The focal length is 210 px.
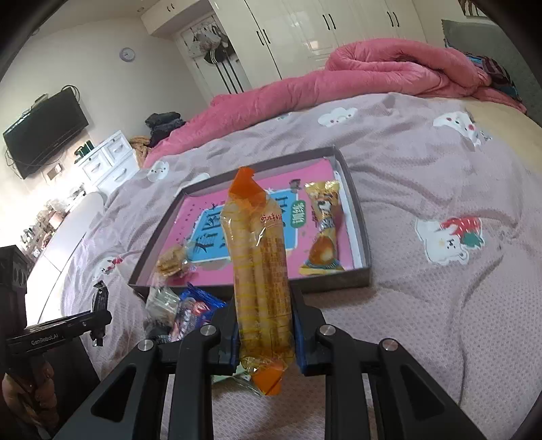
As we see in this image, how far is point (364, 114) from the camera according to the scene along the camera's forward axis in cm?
36.4

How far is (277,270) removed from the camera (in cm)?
9.2

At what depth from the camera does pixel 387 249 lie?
17.9 cm

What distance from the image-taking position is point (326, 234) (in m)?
0.18

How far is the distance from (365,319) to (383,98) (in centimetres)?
48.0

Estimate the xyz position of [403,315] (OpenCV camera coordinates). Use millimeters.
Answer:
(105, 62, 129)

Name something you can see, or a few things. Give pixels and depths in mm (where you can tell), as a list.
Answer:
- yellow candy pack (324, 230): 184 mm
- orange wafer-roll pack (261, 271): 91 mm
- round cookie pack (172, 260): 243 mm
- bedspread (440, 322)

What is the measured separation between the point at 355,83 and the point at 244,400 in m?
0.82

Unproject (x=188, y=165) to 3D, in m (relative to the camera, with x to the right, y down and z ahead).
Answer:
(-0.218, -0.194, 0.512)

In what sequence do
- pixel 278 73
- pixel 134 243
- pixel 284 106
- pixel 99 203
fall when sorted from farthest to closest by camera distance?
1. pixel 278 73
2. pixel 99 203
3. pixel 284 106
4. pixel 134 243

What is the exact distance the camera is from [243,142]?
49.6 cm

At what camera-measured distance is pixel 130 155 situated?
1.38 meters

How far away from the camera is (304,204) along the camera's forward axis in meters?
0.27

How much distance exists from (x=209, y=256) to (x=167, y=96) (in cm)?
291.5

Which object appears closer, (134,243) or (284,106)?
(134,243)

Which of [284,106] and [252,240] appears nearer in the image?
[252,240]

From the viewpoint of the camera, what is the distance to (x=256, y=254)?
9.2 cm

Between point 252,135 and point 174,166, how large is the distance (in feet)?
0.85
